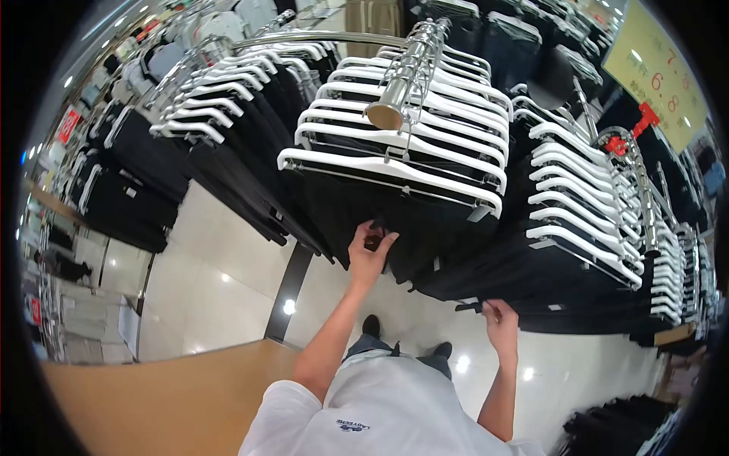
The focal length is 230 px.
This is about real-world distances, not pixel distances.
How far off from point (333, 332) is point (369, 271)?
141mm

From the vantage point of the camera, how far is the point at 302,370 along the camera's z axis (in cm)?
38.4

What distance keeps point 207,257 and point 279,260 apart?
0.70 metres

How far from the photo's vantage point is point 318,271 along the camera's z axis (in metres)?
1.44

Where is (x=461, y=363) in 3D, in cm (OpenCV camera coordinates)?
(124.4, 178.6, 281.1)

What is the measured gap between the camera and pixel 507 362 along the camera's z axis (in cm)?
37.2

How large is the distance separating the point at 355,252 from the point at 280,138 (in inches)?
13.85

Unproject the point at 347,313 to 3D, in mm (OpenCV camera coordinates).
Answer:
(-52, 149, 444)

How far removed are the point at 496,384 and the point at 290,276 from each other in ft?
4.38

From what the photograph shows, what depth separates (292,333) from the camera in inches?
53.56

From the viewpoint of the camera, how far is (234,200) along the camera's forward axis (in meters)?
0.78

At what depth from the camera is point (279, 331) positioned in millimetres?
1355

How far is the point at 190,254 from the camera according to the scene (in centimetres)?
153.3

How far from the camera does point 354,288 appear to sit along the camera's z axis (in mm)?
454

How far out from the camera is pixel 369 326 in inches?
53.37

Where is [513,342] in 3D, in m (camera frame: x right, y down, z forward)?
(0.293, 0.221, 0.391)
